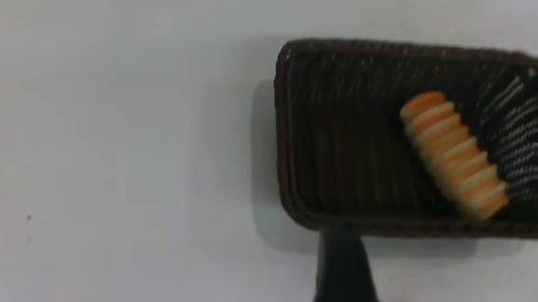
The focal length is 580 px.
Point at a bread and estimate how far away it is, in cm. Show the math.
Pixel: (453, 154)
Edges: (413, 97), (492, 215)
Span in pixels = sqrt((492 - 413)^2 + (215 - 97)^2) = 142 px
Actual span ≈ 14.5 cm
Distance = focal length * actual span / span in pixels = 580 * 14.5 / 142 = 59.2 cm
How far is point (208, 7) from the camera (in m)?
0.705
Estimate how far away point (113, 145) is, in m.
0.615
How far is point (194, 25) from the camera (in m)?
0.692
